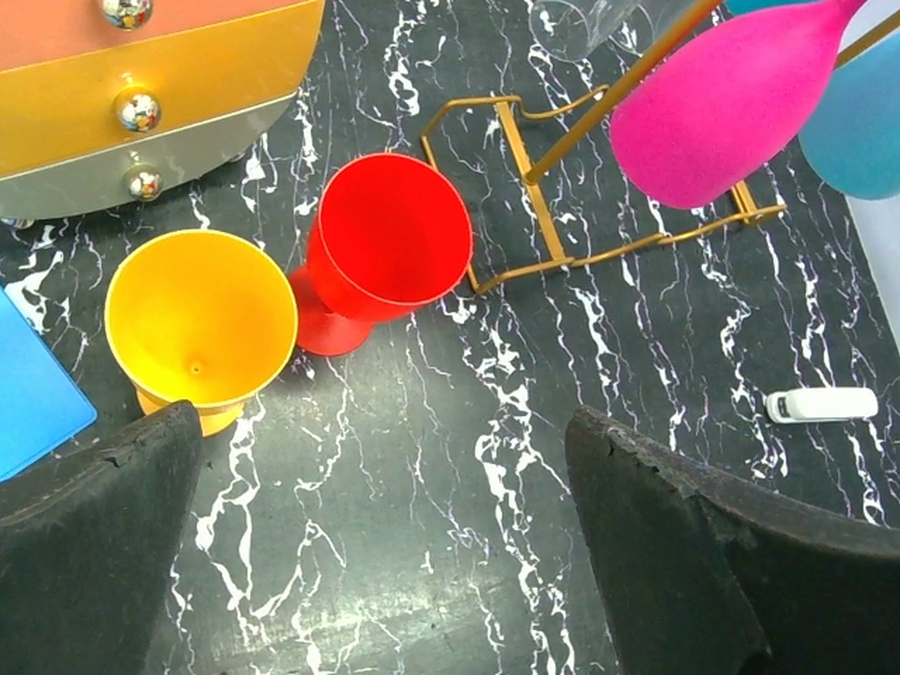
Is the yellow goblet at (200,321) more than 10 centimeters distant from the gripper fingertips along a straight line?
A: Yes B: No
Answer:
A
Locate the yellow goblet at (200,321) first; is the red goblet at (390,239) on its left or right side in the image?
A: right B: left
Answer:
A
Does pushing the gripper 43 centimeters ahead make its fingertips undershoot the red goblet at (390,239)?
A: Yes B: No
Answer:
B
